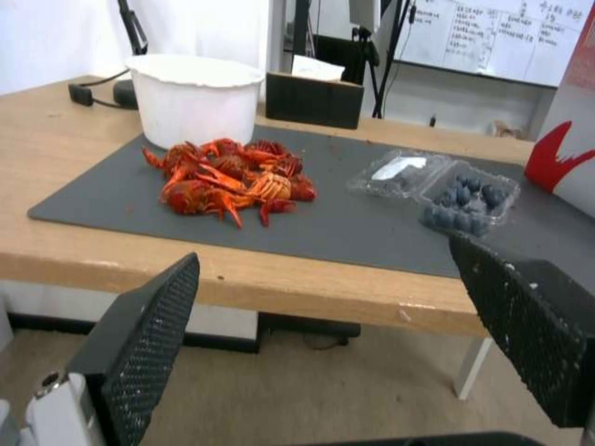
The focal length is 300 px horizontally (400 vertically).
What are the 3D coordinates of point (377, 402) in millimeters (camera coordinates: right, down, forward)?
(297, 494, 1110)

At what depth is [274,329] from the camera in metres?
1.296

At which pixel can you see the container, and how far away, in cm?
[468, 198], 43.7 cm

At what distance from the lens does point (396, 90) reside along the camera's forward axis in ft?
9.351

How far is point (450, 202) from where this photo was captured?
42.9 cm

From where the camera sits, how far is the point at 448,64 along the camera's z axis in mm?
2492

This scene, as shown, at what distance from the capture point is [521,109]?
2.946m

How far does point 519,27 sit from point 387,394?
254.5 centimetres

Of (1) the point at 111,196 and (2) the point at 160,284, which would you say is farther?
(1) the point at 111,196

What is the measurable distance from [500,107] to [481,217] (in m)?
3.240

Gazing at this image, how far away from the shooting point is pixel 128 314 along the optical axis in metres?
0.084

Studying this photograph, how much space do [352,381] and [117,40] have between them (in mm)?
1138

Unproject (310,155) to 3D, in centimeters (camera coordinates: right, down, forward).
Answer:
(2.5, -9.5, 55.0)

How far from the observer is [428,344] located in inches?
53.08

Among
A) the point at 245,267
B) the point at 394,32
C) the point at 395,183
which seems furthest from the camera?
the point at 394,32

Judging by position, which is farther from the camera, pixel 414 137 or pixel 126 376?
pixel 414 137

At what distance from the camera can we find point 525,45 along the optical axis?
2450 millimetres

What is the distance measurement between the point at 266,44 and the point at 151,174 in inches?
20.26
